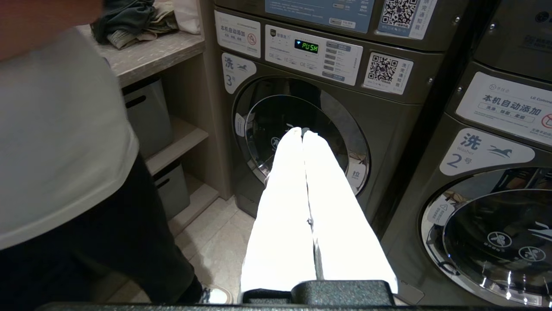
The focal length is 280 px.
Operator: Tell me which of the point at (534, 68) and the point at (148, 97) sits nearer to the lens.
Robot: Looks like the point at (534, 68).
Operator: I'd like the distance from the camera to the point at (125, 295).
Robot: The depth is 47.1in.
Operator: Please identify which of the point at (359, 72) and the washer door at pixel (322, 124) is nearest the camera.
Robot: The point at (359, 72) is in front.
